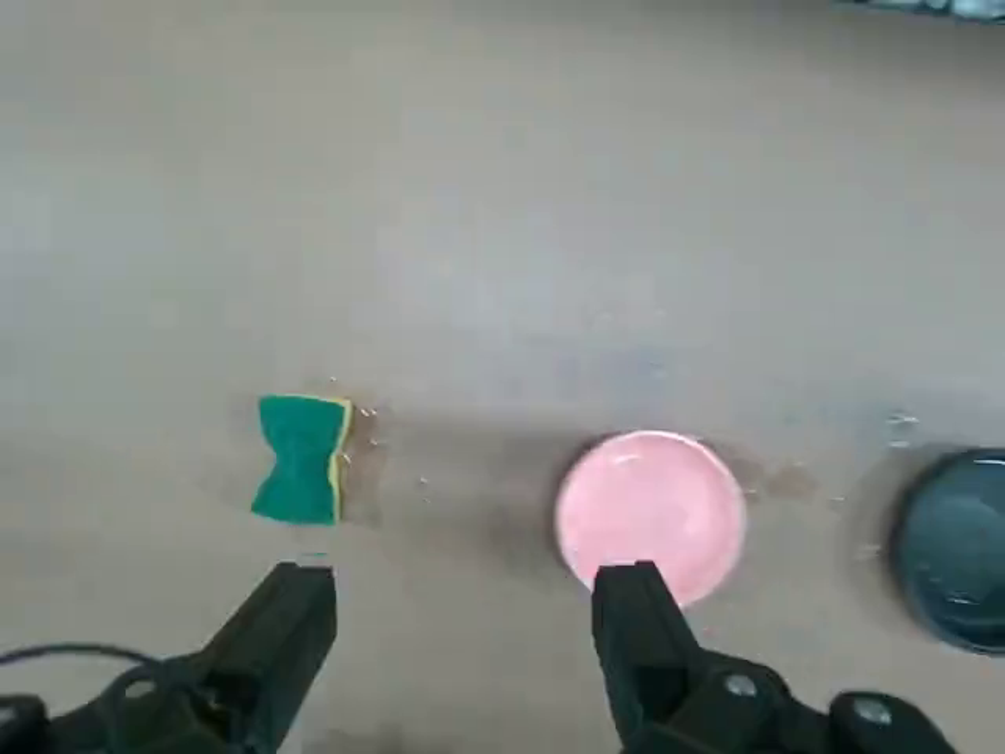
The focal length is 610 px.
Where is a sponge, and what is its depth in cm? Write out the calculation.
Position in the image: (305, 428)
Endpoints: (297, 524), (306, 397)
Span in the image = √((306 − 297)² + (524 − 397)²) = 127 px
Real span ≈ 10.6 cm
Distance from the camera = focal length × real span / span in the image = 610 × 10.6 / 127 = 50.9 cm
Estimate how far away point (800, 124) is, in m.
0.479
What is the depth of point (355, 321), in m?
0.497
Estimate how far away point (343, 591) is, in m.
0.511
